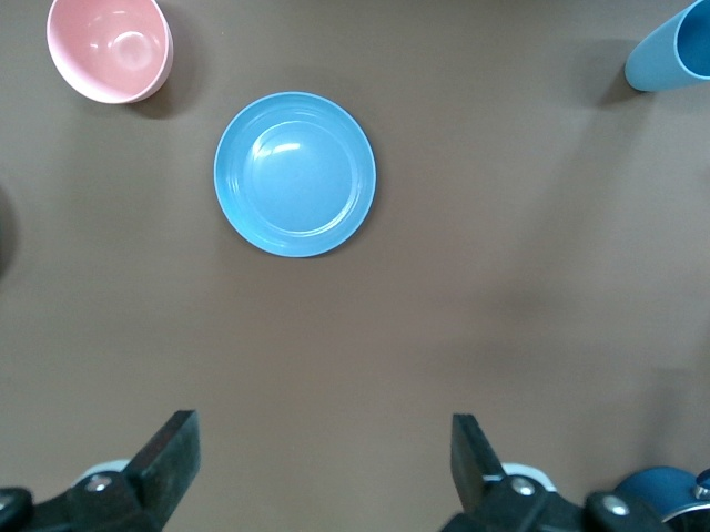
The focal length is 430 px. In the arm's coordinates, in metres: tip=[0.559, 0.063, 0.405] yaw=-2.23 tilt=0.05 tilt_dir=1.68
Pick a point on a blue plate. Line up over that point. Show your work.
Blue plate: at (296, 175)
Going straight down, the gripper lands at: (357, 267)
Offset right in the image ≈ -0.074 m
Offset up in the image ≈ 0.118 m
Image right, in the arm's axes = (cos(yaw), sin(yaw)) = (cos(-2.23), sin(-2.23)) = (-0.612, -0.790)
Image up, in the arm's axes = (-sin(yaw), cos(yaw)) = (0.790, -0.612)
Move = offset right × image right + offset up × image up = -0.074 × (-0.612, -0.790) + 0.118 × (0.790, -0.612) = (0.139, -0.014) m
Goal = tip + move = (0.559, 0.063) + (0.139, -0.014) = (0.698, 0.049) m
Length of the move = √(0.139² + (-0.014)²) = 0.140 m
Lined up already (within 0.02 m)? 0.140 ≥ 0.02, so no
